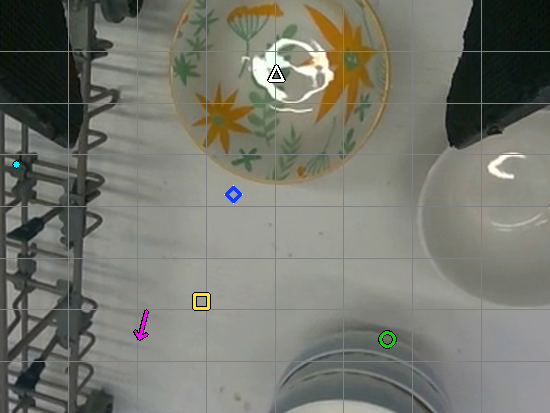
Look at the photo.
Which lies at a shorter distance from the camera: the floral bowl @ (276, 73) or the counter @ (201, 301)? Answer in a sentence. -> The floral bowl is in front.
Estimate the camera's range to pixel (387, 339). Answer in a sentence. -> The depth is 39.3 cm.
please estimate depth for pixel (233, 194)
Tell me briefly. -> 42.0 cm or so.
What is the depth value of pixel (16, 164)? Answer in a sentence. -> The camera is 40.4 cm from pixel (16, 164).
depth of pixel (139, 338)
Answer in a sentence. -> Pixel (139, 338) sits about 47.3 cm away.
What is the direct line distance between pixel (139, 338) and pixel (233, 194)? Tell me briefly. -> Close to 14.8 cm.
